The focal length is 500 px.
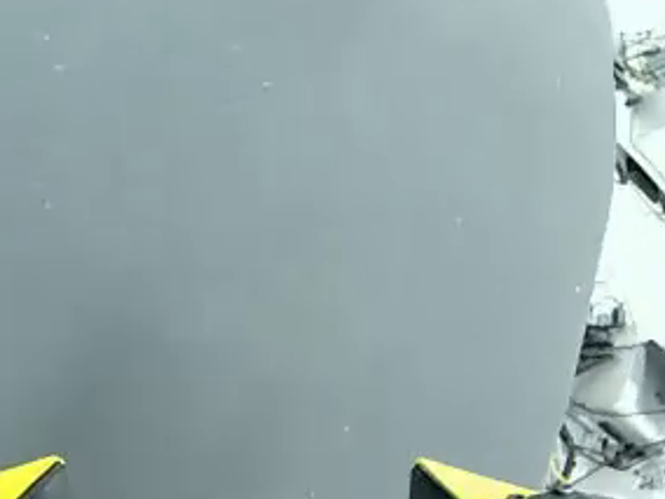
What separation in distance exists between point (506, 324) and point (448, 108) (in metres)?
0.188

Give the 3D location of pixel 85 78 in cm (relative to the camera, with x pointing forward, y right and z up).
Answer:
(32.1, -17.7, 13.3)

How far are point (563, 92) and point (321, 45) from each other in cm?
28.1

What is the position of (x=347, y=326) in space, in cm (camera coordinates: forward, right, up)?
(33.2, 1.1, -5.2)

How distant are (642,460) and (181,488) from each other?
125.4cm

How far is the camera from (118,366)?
276 mm

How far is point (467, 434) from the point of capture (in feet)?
1.118

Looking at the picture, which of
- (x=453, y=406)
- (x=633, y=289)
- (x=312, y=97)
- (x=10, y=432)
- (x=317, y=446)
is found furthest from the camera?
(x=633, y=289)

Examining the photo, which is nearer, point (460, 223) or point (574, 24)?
point (460, 223)

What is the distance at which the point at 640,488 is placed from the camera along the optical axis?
938mm

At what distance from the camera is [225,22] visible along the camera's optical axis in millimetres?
373

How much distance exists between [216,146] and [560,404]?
0.345m

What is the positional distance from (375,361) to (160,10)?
12.68 inches

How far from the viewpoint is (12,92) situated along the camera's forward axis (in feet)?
0.984

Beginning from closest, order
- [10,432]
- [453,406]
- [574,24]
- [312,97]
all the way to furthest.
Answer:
[10,432] → [453,406] → [312,97] → [574,24]

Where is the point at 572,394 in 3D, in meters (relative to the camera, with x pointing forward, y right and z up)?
(1.137, 0.635, -0.349)

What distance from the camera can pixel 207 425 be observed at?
284 mm

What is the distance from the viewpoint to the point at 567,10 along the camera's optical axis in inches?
22.00

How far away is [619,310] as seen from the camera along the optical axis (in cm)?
144.4

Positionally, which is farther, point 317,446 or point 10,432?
point 317,446

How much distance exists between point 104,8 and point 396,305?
33.1 cm

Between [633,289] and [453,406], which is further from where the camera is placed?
[633,289]

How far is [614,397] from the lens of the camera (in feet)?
3.312
